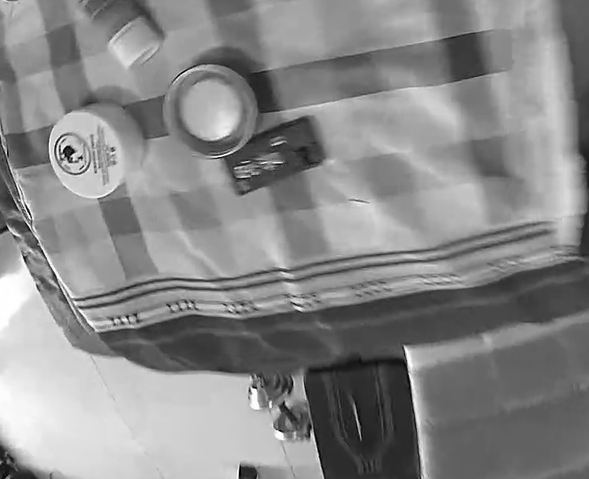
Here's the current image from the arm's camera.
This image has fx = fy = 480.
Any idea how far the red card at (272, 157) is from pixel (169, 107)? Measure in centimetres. It's about 7.9 centimetres.
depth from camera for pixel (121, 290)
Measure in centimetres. Roughly 37.8 centimetres from the viewpoint.
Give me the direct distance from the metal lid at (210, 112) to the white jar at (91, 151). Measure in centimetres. I get 9.2 centimetres.
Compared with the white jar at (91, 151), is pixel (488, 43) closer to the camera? yes
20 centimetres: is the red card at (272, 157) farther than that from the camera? yes
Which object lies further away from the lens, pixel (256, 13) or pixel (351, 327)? It would be pixel (351, 327).
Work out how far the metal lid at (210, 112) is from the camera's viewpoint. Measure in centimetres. The camera is 31.0 centimetres from the metal lid at (210, 112).
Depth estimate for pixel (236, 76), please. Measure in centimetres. About 29.2 centimetres from the camera.
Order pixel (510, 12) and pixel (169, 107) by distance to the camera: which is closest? Pixel (510, 12), it seems.
